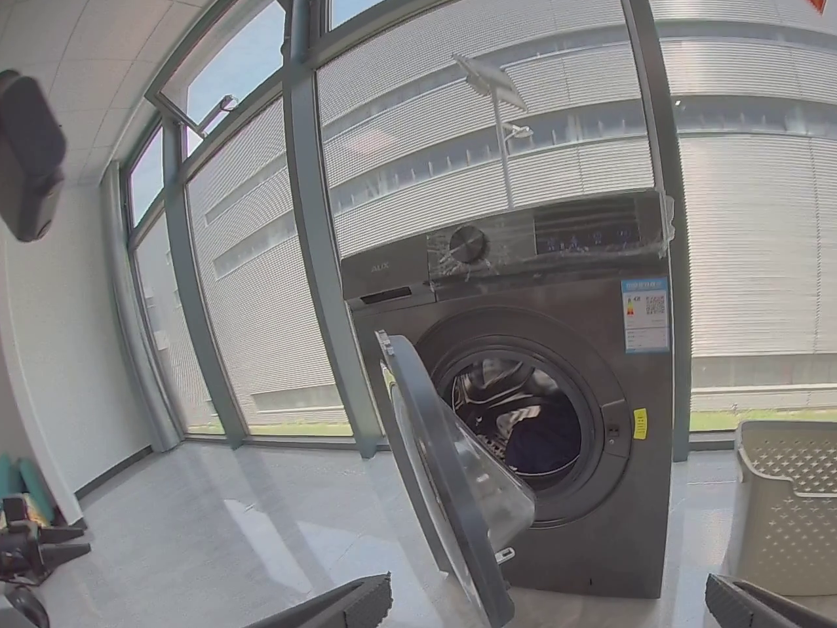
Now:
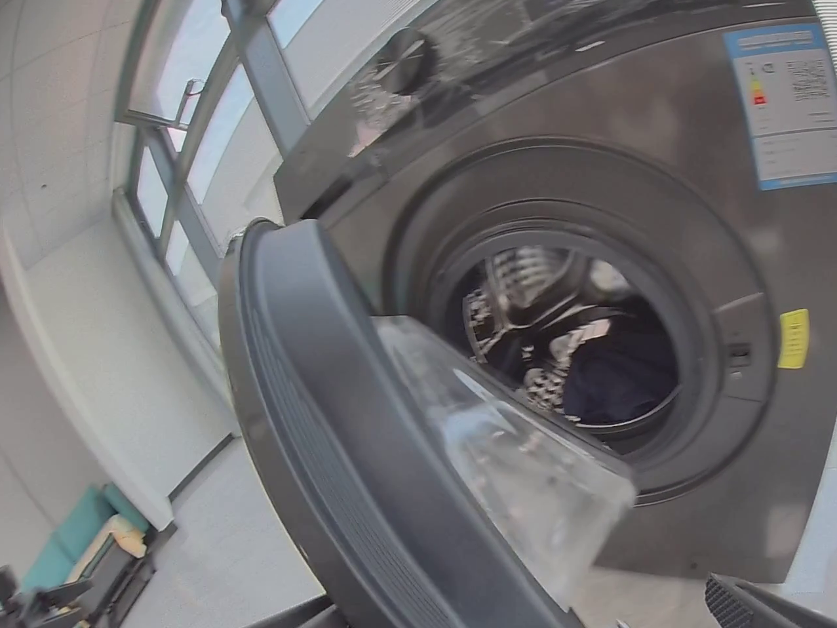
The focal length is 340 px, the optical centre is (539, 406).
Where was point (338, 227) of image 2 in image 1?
[390, 312]
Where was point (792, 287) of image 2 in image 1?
[640, 398]
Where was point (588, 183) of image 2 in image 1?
[546, 336]
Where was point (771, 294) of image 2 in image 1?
[629, 400]
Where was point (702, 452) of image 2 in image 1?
[592, 488]
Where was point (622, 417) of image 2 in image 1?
[544, 469]
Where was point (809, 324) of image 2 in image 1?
[647, 416]
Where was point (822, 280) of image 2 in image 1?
[654, 395]
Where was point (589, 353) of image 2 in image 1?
[526, 427]
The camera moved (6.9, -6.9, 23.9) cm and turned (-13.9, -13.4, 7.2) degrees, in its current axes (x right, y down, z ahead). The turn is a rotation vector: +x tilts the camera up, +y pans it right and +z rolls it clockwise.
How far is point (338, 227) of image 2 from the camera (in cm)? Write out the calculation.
In image 1: (390, 312)
Lens distortion: too large to triangulate
Depth by eye ≈ 33.4 cm
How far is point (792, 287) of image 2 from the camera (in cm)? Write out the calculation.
In image 1: (640, 398)
Lens distortion: too large to triangulate
Depth by eye ≈ 21.4 cm
